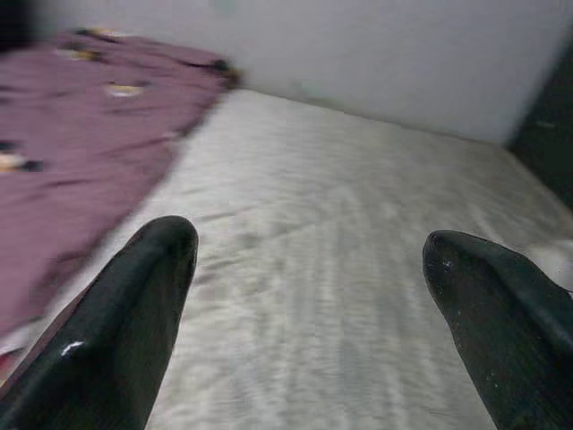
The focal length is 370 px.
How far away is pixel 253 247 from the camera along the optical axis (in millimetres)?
663

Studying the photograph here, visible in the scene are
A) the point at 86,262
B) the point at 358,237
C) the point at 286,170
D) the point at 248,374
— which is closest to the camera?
the point at 248,374

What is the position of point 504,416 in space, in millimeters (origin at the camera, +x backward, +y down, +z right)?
(-69, 38, 41)

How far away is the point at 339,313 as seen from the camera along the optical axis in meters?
0.577

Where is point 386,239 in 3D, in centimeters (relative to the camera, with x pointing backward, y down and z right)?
(-76.7, 5.2, 20.7)

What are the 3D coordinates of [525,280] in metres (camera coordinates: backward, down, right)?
(-0.069, 0.013, 0.045)

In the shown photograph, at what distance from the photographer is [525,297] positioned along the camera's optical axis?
0.065 metres

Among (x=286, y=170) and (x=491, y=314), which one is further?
(x=286, y=170)

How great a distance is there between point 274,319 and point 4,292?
35.6 cm

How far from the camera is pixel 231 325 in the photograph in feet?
1.705

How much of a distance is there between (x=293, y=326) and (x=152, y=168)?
0.468 m

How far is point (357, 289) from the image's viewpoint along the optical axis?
629 millimetres

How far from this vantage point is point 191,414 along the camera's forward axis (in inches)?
16.32

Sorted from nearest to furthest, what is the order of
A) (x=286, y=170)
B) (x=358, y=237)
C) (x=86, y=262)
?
(x=86, y=262)
(x=358, y=237)
(x=286, y=170)

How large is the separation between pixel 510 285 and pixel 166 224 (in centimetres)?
7.9

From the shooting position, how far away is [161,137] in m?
0.871

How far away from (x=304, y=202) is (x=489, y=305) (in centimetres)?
74.6

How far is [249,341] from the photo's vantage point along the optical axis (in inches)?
19.87

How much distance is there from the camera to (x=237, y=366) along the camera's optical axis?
0.471 meters

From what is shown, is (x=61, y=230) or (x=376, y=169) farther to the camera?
(x=376, y=169)

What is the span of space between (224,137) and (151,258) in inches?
37.71

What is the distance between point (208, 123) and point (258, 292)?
637 mm
